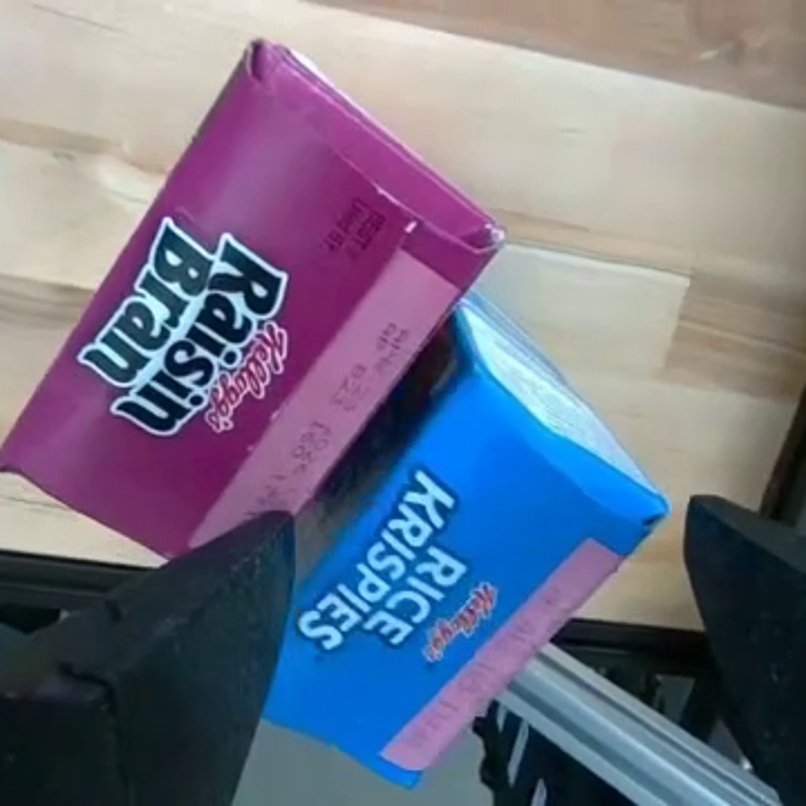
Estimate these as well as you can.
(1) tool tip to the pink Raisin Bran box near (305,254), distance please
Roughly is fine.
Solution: 0.05m.
